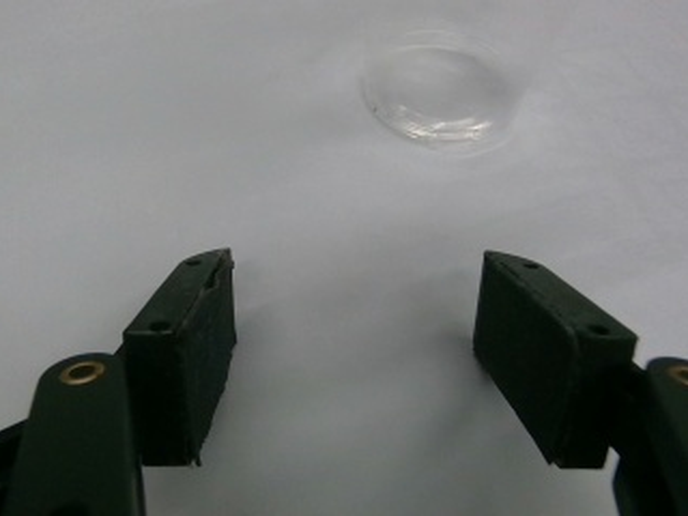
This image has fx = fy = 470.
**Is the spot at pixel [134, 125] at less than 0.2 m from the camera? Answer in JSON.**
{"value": true}

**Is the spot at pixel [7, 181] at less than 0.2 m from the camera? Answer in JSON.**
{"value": true}

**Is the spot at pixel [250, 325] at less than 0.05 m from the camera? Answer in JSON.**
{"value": false}

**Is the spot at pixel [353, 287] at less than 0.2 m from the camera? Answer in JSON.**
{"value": true}

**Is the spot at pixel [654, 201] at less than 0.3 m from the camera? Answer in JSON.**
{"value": true}

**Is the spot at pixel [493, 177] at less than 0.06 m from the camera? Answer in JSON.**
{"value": false}

